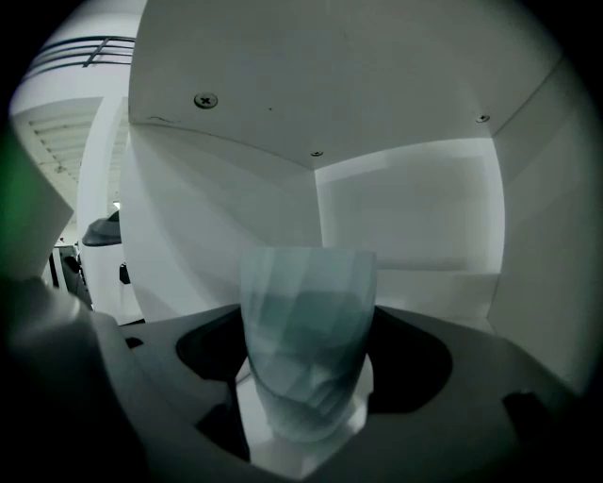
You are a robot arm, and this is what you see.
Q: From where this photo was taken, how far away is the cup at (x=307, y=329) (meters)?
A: About 0.06 meters
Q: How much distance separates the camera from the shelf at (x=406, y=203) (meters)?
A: About 0.16 meters
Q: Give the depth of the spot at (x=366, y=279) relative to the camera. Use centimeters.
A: About 7 centimeters
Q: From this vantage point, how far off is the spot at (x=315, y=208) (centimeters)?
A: About 20 centimeters
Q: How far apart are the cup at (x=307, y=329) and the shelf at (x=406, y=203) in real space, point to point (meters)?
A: About 0.18 meters
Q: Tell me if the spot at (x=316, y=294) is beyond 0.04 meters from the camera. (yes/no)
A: Yes
